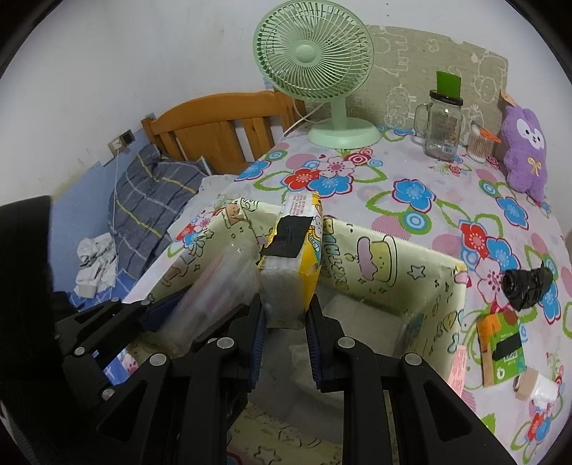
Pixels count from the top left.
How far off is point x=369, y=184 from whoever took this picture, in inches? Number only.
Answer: 13.0
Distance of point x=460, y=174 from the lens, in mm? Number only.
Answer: 310
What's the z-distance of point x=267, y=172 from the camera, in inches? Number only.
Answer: 16.1
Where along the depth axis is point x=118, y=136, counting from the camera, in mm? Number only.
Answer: 858
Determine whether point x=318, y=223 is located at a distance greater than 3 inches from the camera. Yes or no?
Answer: Yes
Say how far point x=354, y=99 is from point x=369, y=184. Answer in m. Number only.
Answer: 0.329
